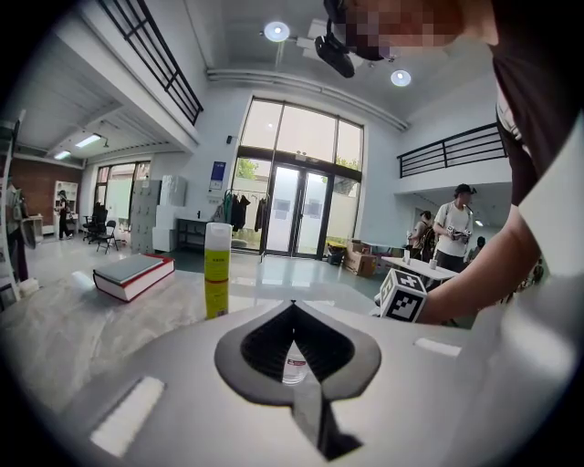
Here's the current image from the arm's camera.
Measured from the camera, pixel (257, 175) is 329 centimetres away.
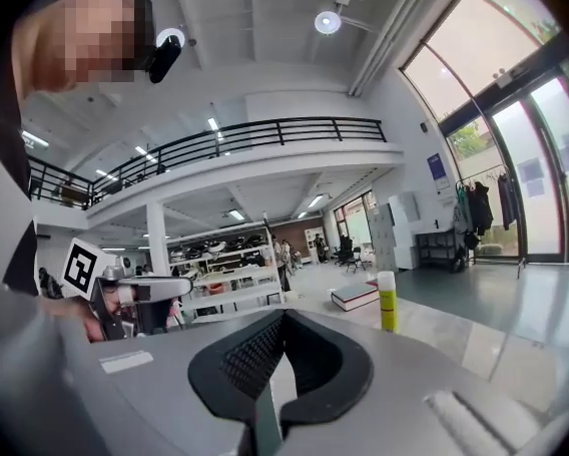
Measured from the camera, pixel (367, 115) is 320 centimetres away.
